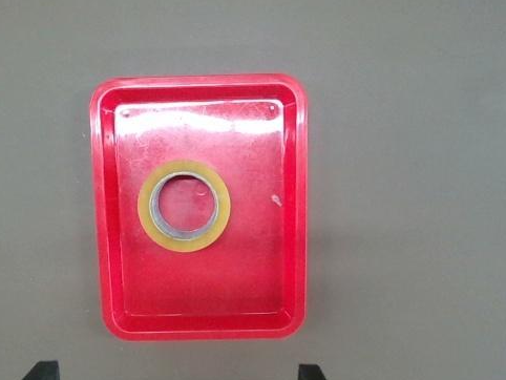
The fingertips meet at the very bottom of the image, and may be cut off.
* **the tray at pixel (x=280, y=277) sideways correction:** right 11 centimetres
* **tool tip to the tape along axis:** 33 centimetres
* **the tray forward distance from tips along the approach axis:** 38 centimetres
